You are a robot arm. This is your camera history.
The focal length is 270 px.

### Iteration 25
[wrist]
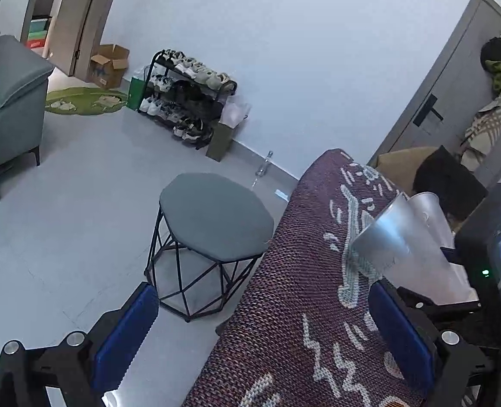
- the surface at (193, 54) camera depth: 171.2 cm

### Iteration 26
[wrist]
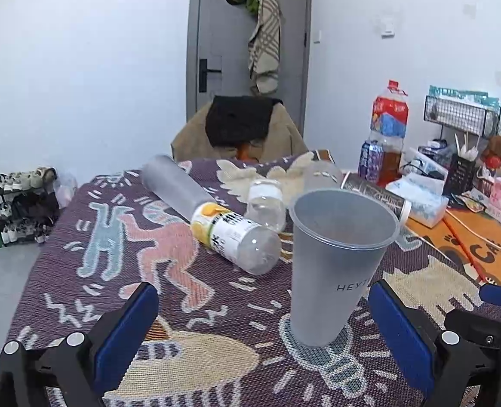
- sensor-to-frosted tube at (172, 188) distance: 47.6 cm
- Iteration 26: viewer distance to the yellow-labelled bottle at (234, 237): 32.7 cm
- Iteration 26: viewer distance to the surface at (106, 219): 45.9 cm
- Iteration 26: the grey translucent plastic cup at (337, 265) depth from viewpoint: 16.9 cm
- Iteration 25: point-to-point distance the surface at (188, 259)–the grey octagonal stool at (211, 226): 40.0 cm
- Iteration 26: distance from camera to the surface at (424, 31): 78.4 cm
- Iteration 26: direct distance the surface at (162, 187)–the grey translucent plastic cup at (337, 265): 40.1 cm
